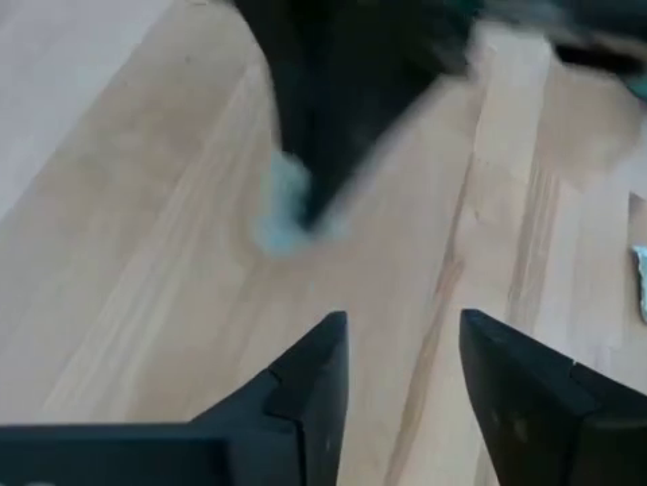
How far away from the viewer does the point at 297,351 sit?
82 mm

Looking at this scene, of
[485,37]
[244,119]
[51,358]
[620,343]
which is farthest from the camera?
[485,37]

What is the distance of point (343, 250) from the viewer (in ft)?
0.713

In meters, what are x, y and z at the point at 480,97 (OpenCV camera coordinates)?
(0.106, -0.097, 0.286)

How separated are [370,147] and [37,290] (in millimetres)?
134

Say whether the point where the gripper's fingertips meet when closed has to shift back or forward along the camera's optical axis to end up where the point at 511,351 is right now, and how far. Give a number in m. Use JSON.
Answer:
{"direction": "back", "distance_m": 0.031}

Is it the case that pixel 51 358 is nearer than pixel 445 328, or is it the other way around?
pixel 51 358

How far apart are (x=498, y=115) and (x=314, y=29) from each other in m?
0.203

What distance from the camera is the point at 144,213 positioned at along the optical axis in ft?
0.630

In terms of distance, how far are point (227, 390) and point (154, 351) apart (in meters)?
0.033

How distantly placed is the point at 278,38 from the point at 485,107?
200 mm

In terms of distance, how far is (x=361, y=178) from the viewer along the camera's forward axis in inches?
9.22

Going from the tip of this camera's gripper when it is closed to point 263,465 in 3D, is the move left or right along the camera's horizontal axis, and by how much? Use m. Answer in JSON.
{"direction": "left", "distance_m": 0.026}

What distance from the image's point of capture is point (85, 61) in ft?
0.669

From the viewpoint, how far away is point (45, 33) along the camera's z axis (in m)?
0.202

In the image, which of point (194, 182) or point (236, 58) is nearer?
point (194, 182)

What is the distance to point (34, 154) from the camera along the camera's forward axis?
185 mm

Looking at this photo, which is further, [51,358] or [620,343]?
[620,343]

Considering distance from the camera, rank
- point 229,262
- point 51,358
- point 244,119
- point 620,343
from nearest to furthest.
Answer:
point 51,358, point 229,262, point 244,119, point 620,343

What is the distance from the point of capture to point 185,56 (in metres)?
0.221

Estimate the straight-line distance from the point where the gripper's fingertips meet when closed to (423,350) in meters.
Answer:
0.116

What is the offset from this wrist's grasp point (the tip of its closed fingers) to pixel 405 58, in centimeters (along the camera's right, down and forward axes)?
(0.3, -7.2, 1.3)

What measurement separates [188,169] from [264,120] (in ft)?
0.156

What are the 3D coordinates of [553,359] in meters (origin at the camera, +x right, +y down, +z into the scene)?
(0.040, 0.021, 0.073)

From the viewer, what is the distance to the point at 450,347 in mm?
220

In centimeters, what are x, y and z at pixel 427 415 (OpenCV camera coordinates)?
(5.0, 8.3, 20.5)

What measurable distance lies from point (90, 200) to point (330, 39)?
123 millimetres
